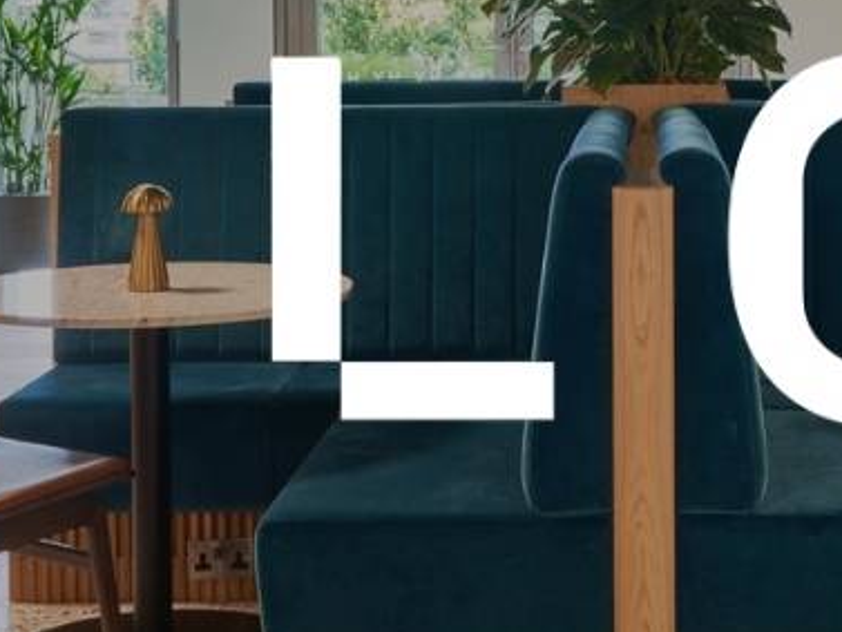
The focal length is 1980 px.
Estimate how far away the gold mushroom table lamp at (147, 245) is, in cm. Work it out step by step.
Endpoints: (146, 183), (146, 293)
Actual span ≈ 22.7 cm
Span in pixels = 293 − 183 = 110 px
Depth = focal length × actual span ÷ span in pixels = 1980 × 22.7 ÷ 110 = 408.6 cm
